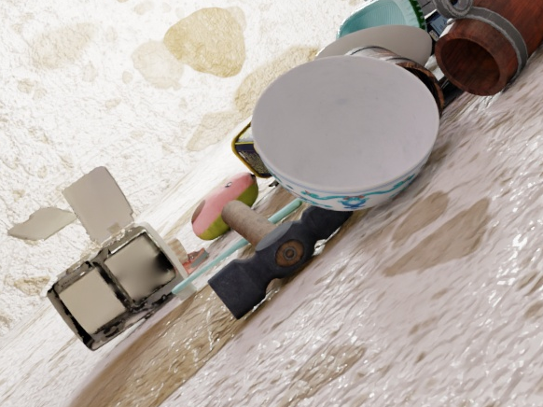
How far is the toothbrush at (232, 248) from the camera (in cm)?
91.8
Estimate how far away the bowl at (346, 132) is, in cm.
68.1
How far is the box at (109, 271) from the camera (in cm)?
101.8
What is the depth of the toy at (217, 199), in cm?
113.1
